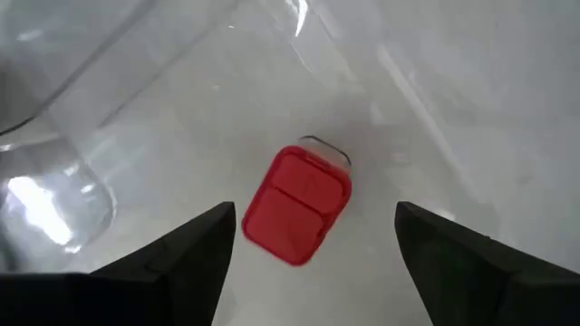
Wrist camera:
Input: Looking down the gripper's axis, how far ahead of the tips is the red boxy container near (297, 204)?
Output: Around 5.2 centimeters
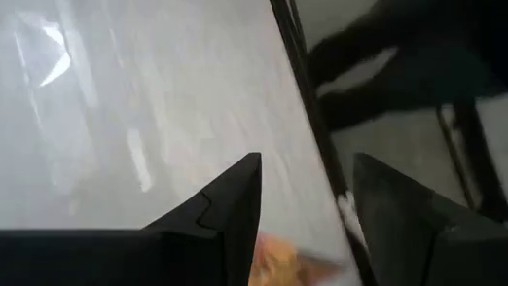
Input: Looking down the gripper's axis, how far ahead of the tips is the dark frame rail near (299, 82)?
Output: Around 24.8 centimeters
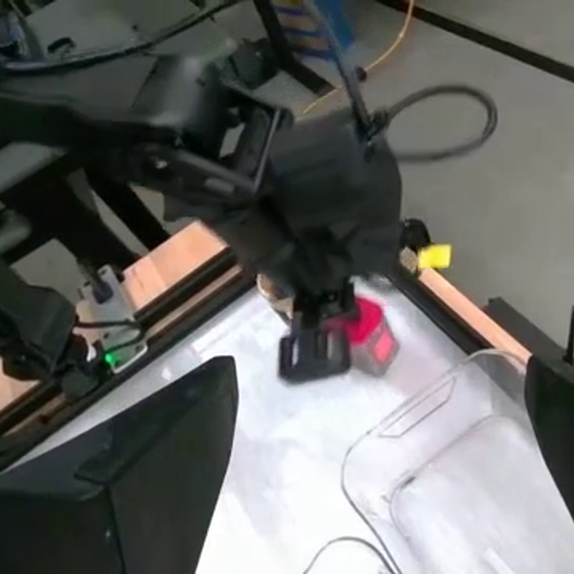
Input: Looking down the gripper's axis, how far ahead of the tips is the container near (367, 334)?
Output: Around 35.6 centimeters
